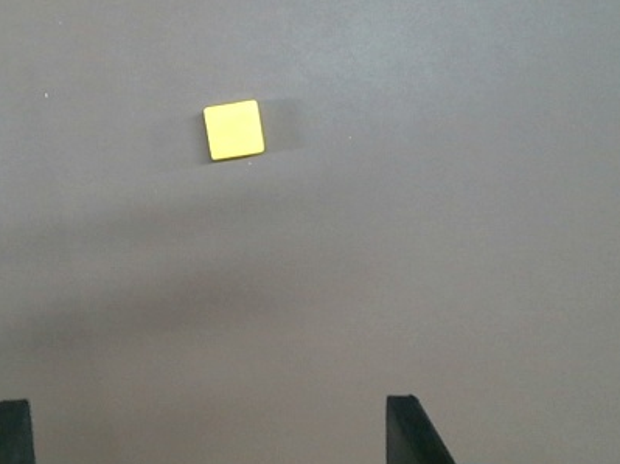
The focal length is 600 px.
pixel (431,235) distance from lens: 0.63 m.
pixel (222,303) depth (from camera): 0.63 m.
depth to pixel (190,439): 0.66 m.
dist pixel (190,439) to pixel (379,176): 0.35 m.
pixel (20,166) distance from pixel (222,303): 0.25 m.
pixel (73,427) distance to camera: 0.65 m.
